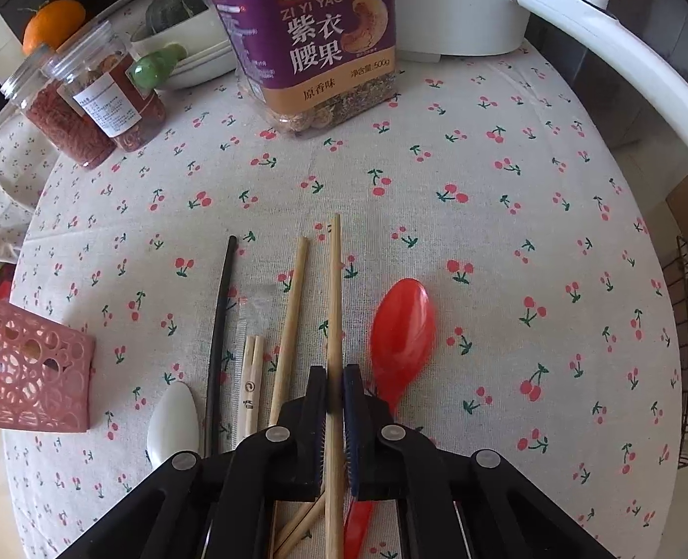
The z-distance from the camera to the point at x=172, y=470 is 2 in.
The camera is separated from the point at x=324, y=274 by 6 in.
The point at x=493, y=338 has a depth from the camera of 5 in.
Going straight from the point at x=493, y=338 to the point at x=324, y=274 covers 3 in.
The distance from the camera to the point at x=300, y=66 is 5 in.
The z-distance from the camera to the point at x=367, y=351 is 5 in.
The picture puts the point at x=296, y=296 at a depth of 6 in.
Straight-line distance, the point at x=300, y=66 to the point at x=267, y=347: 6 in.
